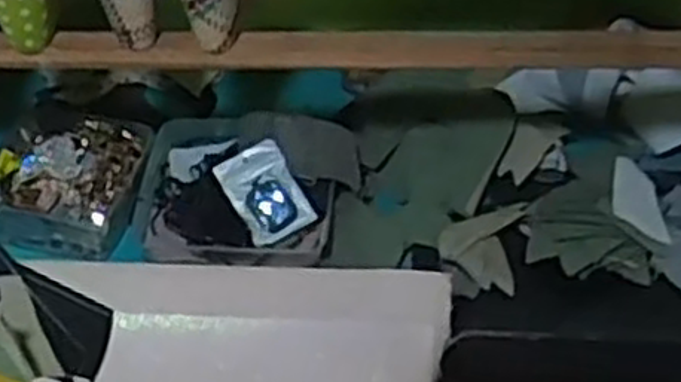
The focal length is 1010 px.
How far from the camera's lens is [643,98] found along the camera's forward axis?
114.7 cm

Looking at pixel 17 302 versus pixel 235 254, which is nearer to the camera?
pixel 17 302

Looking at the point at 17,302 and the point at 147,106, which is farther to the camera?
the point at 147,106

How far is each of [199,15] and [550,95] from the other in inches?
18.71

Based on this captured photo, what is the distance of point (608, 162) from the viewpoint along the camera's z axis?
3.653 feet

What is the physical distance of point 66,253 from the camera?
41.30 inches

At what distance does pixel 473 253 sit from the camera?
1.022 meters

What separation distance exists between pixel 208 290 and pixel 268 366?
0.285ft

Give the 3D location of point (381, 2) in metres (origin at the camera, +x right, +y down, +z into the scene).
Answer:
(0.044, -0.208, 1.122)

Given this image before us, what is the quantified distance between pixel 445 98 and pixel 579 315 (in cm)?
28.6

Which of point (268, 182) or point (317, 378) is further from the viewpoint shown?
point (268, 182)

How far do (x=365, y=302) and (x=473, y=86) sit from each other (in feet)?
1.260

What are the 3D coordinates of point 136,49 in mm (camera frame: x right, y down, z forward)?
(-185, -127, 903)

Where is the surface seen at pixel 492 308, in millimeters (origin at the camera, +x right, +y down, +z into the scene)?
(146, 113, 992)

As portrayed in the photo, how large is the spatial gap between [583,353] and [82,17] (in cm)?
57.0

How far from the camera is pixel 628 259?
102.6 cm

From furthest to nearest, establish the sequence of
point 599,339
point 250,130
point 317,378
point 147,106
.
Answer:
1. point 147,106
2. point 250,130
3. point 599,339
4. point 317,378

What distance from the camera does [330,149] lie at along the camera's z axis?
3.614ft

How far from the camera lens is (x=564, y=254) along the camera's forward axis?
103.2cm

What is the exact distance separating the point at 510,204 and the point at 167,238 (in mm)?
361

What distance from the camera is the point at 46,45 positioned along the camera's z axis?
910 millimetres

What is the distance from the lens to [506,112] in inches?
44.62

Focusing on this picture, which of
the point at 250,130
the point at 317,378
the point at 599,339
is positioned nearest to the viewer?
the point at 317,378
